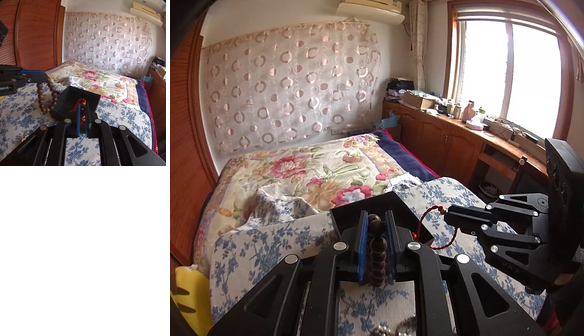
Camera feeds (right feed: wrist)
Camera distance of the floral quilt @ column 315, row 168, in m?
~0.973 m
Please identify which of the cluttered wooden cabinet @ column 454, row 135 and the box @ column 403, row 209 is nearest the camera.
The box
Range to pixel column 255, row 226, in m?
~0.469 m
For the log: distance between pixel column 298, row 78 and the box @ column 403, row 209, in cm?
~188.5 cm
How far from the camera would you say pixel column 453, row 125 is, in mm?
~1269 mm
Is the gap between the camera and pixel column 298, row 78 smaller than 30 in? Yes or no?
No
